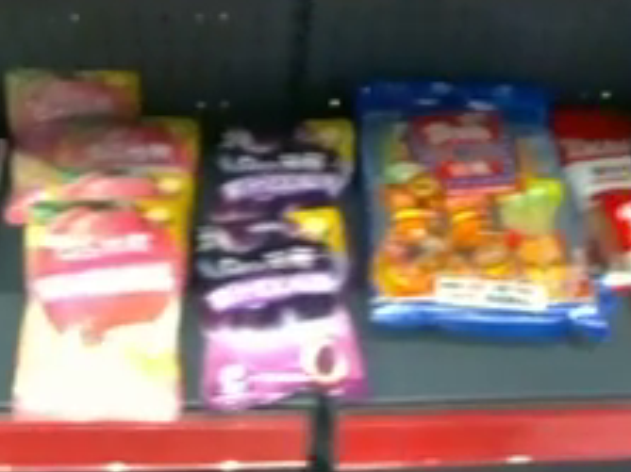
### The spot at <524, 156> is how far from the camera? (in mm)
748 mm, roughly.

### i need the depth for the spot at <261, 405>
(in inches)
Roughly 25 in from the viewpoint.

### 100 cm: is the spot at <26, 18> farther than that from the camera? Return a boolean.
false

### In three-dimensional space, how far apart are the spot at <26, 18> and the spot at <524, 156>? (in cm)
It's about 41 cm.

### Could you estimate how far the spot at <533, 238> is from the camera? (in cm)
Roughly 70 cm from the viewpoint.

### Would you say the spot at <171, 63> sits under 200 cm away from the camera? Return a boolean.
true

